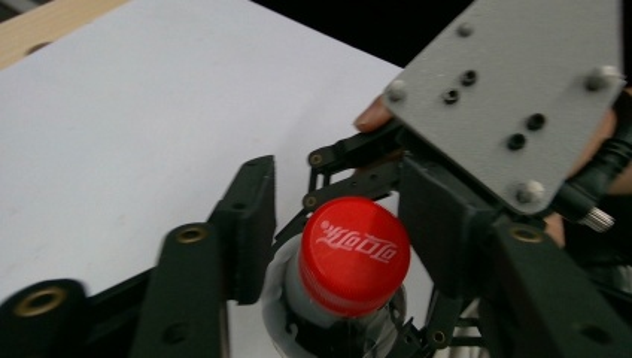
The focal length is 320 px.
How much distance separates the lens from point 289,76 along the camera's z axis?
42.4cm

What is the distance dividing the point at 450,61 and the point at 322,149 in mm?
81

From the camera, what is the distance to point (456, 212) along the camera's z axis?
75mm

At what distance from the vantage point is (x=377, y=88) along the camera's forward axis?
45.0 centimetres

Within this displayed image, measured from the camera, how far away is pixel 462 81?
0.324 feet

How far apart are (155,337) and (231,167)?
0.960ft

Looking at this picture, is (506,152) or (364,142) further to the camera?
(364,142)

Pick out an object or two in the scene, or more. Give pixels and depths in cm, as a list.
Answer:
- grey three-cornered plate (514,96): 9.5 cm

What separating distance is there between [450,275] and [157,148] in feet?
1.04

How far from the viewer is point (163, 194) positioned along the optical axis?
0.983 ft

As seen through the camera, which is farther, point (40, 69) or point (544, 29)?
point (40, 69)

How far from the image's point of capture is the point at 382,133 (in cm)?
15.4

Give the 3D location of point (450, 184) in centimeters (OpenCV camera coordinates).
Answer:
(3.5, 0.1, 8.4)

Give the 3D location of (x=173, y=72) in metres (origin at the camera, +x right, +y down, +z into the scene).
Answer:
(-0.170, -0.128, 0.384)

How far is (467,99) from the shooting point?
3.86 inches

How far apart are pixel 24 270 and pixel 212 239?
0.27 metres

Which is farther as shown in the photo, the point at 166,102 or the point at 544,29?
the point at 166,102

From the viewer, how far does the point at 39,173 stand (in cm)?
28.4
